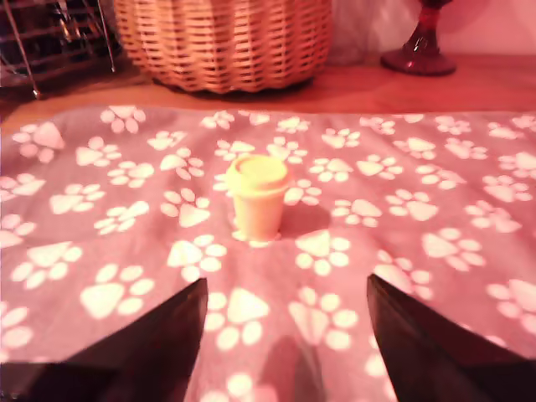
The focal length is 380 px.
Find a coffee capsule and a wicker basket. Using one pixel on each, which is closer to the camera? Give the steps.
Coffee capsule: pixel (256, 197), depth: about 19.2 cm
Wicker basket: pixel (221, 42), depth: about 33.2 cm
Comparison: 19.2 < 33.2
Closer to the camera: coffee capsule
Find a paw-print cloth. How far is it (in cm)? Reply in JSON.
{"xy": [469, 167], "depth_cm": 28.6}
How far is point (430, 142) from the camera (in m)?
0.316
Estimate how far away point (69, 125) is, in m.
0.292
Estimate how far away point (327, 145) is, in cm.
30.9
